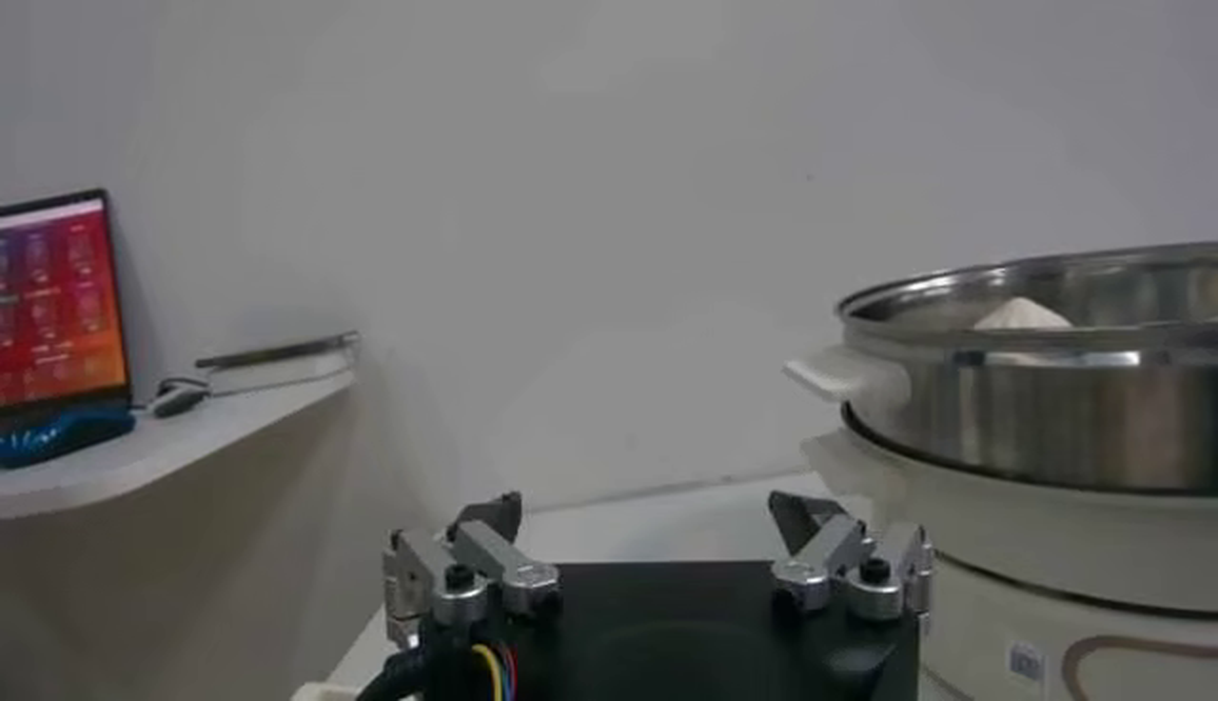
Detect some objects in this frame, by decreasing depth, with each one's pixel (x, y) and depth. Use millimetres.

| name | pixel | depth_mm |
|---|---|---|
| laptop | [61, 326] | 683 |
| black flat device | [303, 347] | 647 |
| white electric cooker | [1041, 593] | 296 |
| stainless steel steamer pot | [1125, 399] | 256 |

